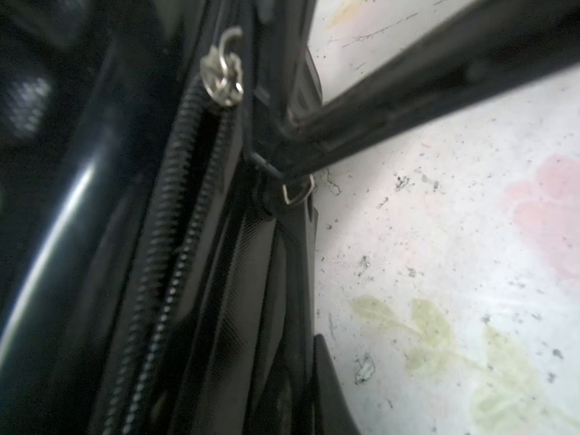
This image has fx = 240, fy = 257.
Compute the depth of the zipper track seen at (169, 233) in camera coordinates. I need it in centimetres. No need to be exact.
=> Roughly 6 cm
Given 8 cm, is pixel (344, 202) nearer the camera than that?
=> No
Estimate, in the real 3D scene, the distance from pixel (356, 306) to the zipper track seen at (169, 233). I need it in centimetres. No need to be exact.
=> Roughly 12 cm
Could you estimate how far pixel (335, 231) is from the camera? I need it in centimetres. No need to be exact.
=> Roughly 17 cm
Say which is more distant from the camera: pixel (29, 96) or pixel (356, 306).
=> Pixel (356, 306)
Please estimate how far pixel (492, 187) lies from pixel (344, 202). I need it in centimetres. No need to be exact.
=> Roughly 8 cm
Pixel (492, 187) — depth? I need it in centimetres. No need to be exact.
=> Roughly 13 cm
